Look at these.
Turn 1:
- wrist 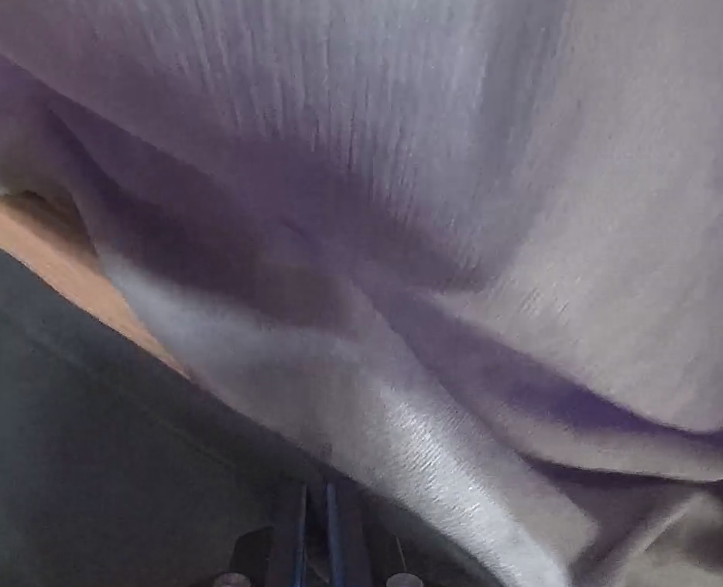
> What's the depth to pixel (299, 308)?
13.6 centimetres.
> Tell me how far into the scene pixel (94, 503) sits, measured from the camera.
11.7 centimetres.
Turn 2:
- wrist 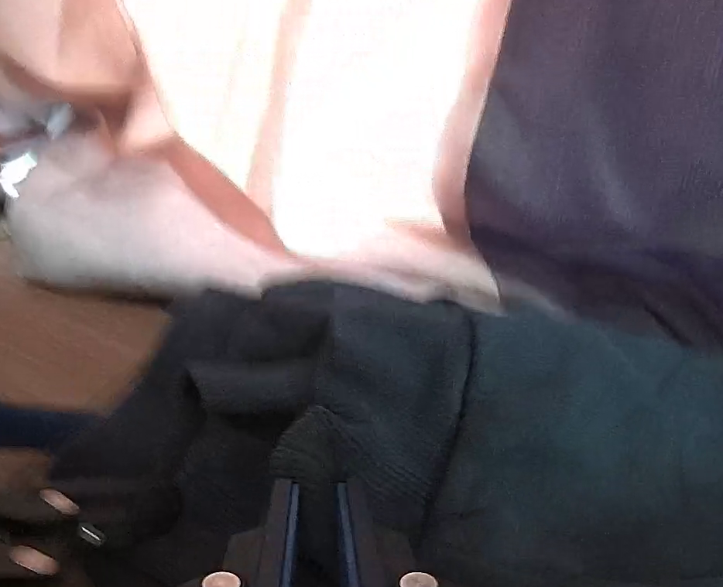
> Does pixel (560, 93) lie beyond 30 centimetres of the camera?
No.
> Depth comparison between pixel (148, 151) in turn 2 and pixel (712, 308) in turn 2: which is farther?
Pixel (148, 151) in turn 2.
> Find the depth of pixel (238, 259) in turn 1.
14.1 centimetres.
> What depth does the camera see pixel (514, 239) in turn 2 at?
25.4 centimetres.
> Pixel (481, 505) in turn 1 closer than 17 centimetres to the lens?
Yes.
